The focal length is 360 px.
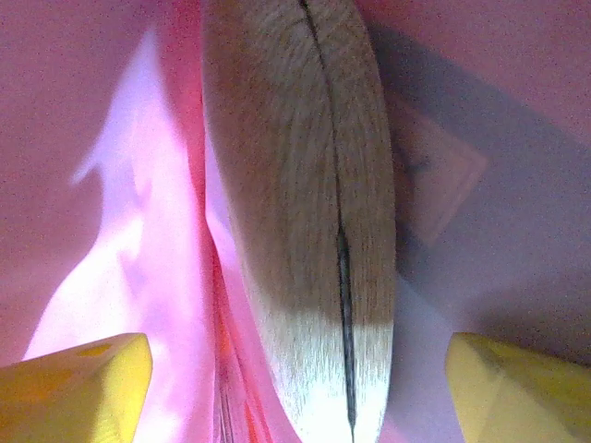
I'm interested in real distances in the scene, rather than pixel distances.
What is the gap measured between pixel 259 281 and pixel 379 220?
29 millimetres

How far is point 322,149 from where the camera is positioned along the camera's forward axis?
0.07 meters

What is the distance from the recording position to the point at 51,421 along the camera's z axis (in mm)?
59

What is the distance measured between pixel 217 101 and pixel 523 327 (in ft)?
0.27

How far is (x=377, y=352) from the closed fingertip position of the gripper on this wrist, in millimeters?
21

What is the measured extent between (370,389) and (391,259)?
32 mm

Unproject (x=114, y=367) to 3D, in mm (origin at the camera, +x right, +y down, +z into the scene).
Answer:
(-38, 31, 77)

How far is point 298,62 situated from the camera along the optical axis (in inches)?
2.76

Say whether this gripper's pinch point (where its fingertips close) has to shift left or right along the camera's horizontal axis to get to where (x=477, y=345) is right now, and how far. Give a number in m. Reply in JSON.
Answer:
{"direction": "right", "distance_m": 0.041}

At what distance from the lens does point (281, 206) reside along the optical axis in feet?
0.24

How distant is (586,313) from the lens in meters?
0.07

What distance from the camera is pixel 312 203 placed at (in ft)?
0.24

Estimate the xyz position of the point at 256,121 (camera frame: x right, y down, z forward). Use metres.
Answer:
(-0.007, -0.020, 0.071)

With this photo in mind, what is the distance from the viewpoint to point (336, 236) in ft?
0.25

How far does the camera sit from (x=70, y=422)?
6.3cm

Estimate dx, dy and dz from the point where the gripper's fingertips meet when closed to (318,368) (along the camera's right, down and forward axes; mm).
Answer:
(4, -1, -13)

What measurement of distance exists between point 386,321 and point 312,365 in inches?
0.78

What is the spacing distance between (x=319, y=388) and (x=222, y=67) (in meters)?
0.07

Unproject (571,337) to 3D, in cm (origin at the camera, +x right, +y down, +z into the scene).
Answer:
(5.8, 2.4, 7.5)

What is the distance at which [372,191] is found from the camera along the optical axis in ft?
0.25

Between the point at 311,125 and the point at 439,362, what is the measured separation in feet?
0.26
